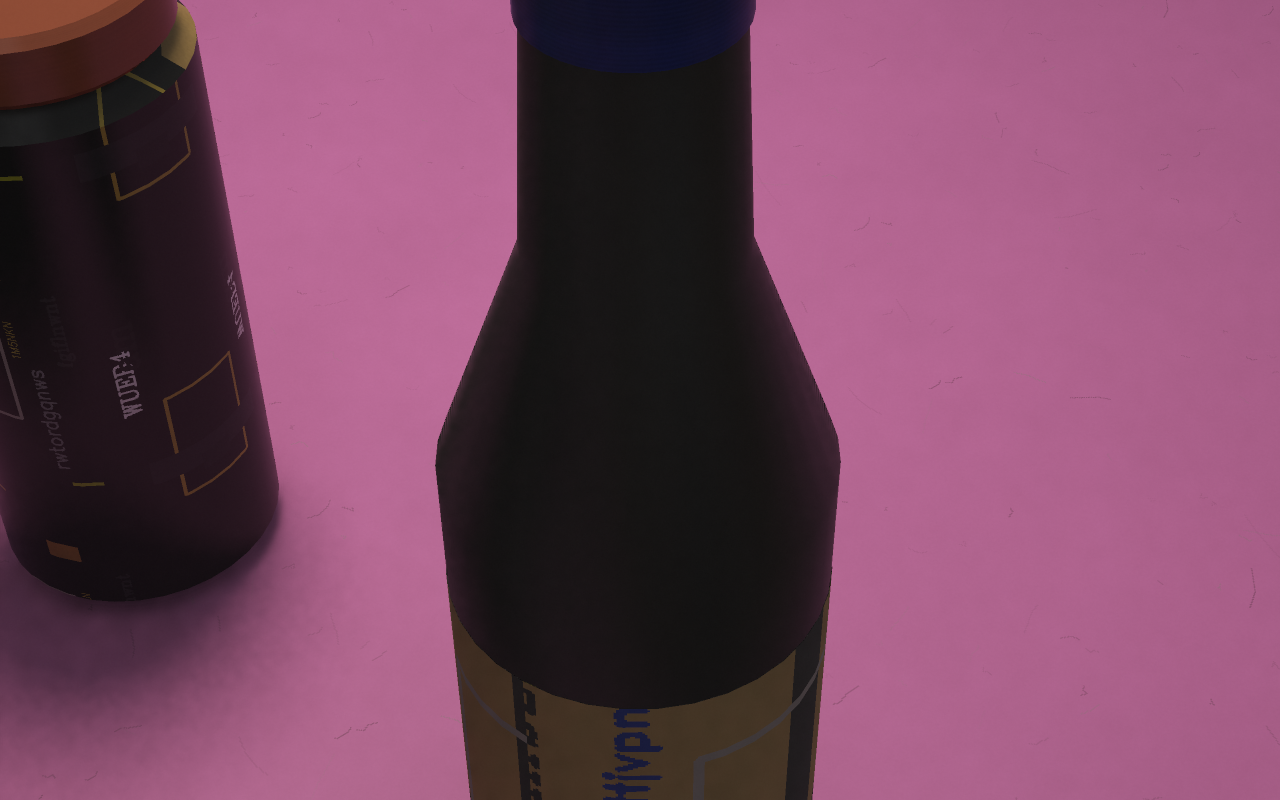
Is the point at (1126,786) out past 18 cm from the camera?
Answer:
Yes
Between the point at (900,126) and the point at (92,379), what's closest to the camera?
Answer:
The point at (92,379)
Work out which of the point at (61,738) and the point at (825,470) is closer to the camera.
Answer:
The point at (825,470)
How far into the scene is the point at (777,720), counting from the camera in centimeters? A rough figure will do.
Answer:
30 cm
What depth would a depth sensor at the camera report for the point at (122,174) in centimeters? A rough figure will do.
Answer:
38 cm
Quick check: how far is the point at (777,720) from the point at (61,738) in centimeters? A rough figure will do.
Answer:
19 cm
